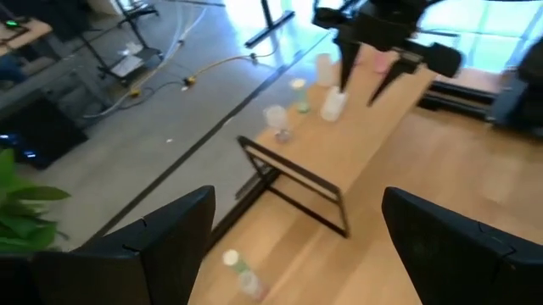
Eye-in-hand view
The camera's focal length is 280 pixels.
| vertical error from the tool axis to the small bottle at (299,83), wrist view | 0.9 cm up |
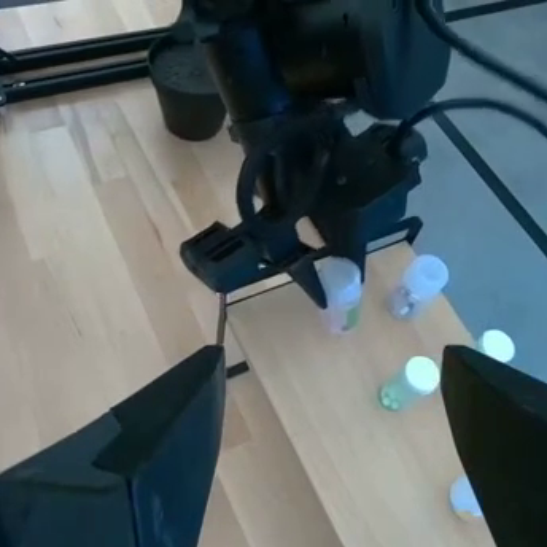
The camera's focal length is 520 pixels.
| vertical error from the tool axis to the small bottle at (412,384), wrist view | 14.0 cm down |
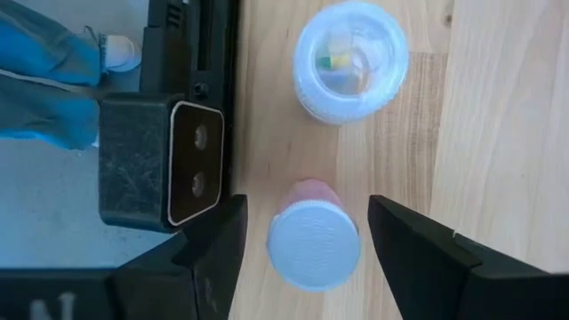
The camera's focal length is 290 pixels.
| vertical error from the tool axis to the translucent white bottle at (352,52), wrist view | 5.5 cm up |
